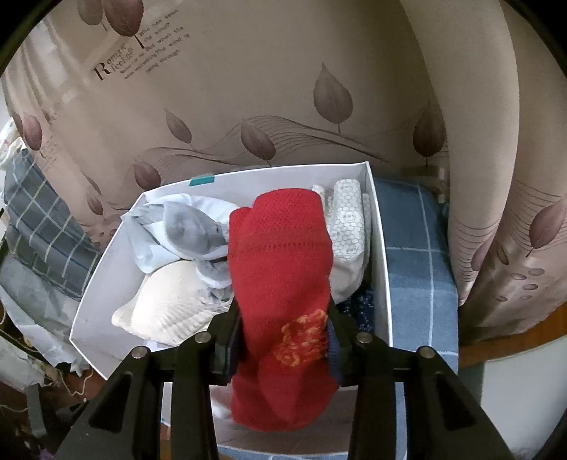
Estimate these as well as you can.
What's the distance to the leaf-patterned curtain located at (269, 88) from the camera position? (in centimetres) 24.5
Is the spot at (347, 294) nearer to the point the photo was taken from than the spot at (317, 391)? Write 1 for yes and 0 for no. 0
distance camera the spot at (351, 369)
(in centimetres) 6.7
Camera distance of the spot at (147, 309)? (in centimetres) 17.2
does the spot at (284, 421) sit further than 6 cm away from the lens
Write 1 for yes and 0 for no. 1
please estimate depth for the spot at (137, 352)
(in centimetres) 6.3
